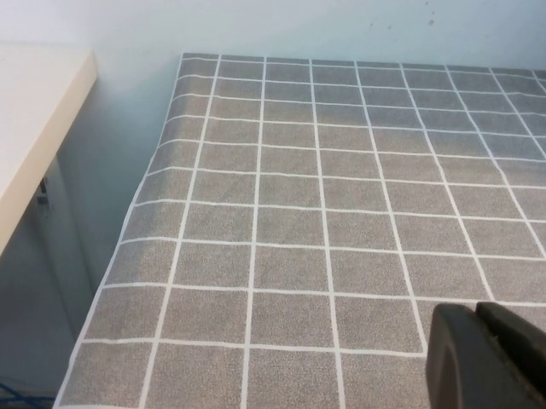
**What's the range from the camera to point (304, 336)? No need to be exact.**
12 inches

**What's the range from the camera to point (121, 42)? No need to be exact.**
23 inches

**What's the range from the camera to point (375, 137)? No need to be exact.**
18 inches

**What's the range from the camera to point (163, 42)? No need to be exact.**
23 inches

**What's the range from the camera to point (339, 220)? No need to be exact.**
15 inches

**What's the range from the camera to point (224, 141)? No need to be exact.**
18 inches

